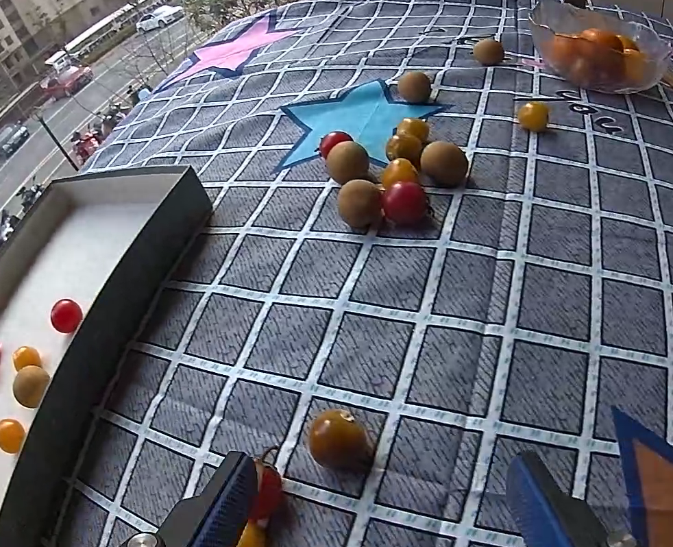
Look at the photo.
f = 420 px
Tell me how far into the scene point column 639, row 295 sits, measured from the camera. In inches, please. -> 6.5
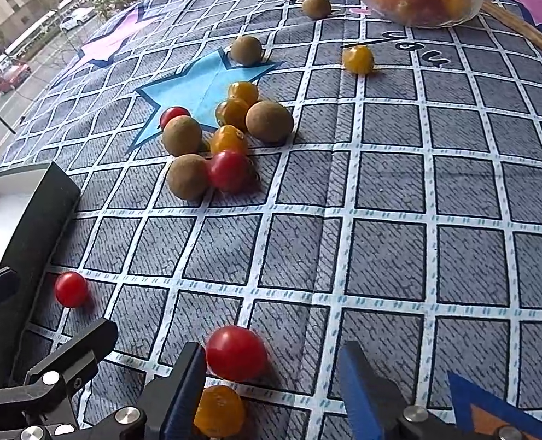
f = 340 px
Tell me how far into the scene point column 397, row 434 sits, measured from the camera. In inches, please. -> 2.6
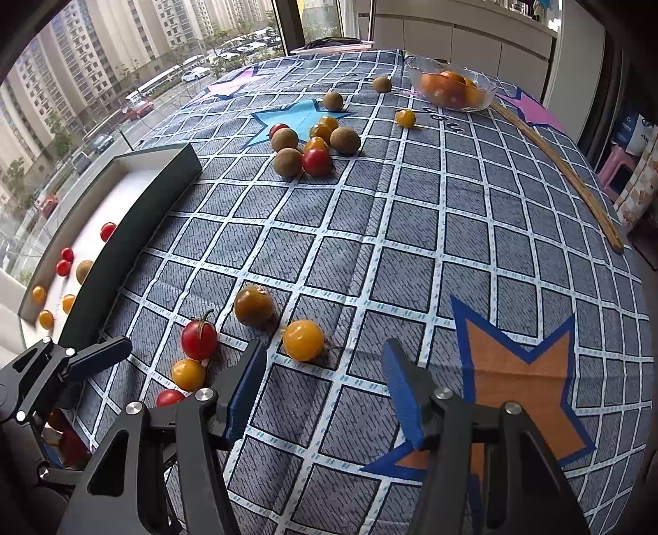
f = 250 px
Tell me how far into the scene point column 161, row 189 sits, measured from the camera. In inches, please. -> 7.6
